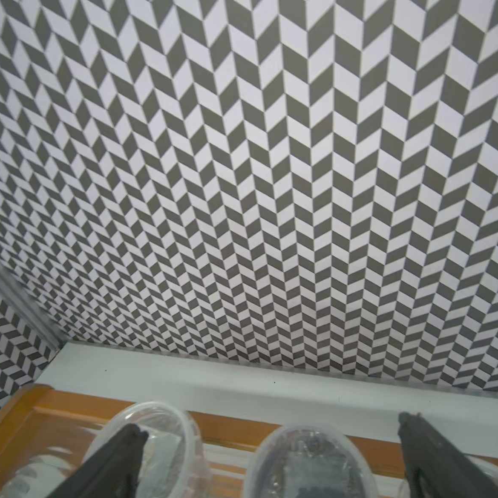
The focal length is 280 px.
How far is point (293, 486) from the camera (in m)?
0.15
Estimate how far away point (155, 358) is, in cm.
64.2
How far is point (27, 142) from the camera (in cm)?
39.6
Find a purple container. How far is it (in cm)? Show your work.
Location: (307, 469)
Endpoints: (247, 467), (369, 467)
Apparent size = 369 − 247 = 122 px
Real size ≈ 6.4 cm
Distance = focal length × real size / apparent size = 280 × 6.4 / 122 = 14.7 cm
